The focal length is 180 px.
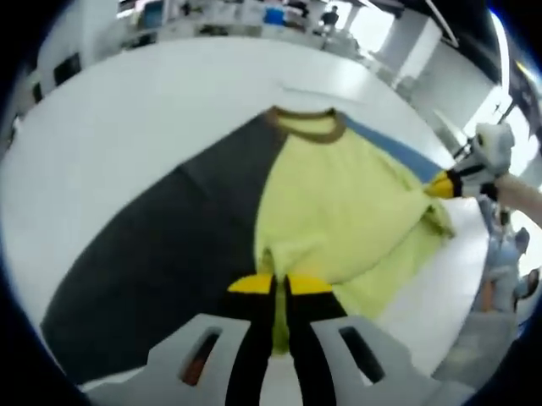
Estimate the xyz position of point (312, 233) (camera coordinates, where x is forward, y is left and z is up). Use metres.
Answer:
(0.149, -0.029, -0.029)

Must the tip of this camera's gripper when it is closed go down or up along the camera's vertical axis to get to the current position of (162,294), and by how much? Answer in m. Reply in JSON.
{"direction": "down", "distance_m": 0.020}

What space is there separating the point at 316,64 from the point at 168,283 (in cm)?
66.7

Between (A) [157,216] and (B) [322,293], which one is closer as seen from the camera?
(B) [322,293]

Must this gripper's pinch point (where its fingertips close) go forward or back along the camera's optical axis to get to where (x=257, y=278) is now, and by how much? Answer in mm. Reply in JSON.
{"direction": "back", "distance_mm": 23}

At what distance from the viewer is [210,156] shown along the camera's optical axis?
0.170m

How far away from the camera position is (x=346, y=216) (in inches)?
6.72

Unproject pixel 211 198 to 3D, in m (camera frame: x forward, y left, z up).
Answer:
(0.148, 0.058, 0.000)

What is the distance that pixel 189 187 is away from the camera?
14.7 centimetres

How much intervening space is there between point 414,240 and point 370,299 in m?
0.114

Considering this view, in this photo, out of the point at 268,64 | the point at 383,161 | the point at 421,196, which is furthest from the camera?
the point at 268,64

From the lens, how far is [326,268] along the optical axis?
0.129 metres

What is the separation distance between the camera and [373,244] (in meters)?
0.153

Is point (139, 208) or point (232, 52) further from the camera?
point (232, 52)

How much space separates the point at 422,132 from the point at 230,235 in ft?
2.247

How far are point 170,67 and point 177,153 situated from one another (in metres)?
0.316

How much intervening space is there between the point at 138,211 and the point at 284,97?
275 mm

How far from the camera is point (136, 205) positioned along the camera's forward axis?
0.125m

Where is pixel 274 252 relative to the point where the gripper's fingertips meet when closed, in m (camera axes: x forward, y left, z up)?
(0.002, 0.000, 0.011)

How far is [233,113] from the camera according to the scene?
22.1cm

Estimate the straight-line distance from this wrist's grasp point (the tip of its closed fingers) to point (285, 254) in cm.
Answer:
1.3

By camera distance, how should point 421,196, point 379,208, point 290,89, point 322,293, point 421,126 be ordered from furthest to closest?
point 421,126 > point 290,89 > point 421,196 > point 379,208 > point 322,293

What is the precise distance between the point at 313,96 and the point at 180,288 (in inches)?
14.40

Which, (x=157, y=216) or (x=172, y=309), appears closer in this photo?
(x=172, y=309)

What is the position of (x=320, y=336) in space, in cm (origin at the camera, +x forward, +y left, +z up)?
(5.2, -1.6, -5.2)

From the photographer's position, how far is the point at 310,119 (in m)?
0.249

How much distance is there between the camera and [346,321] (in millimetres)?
59
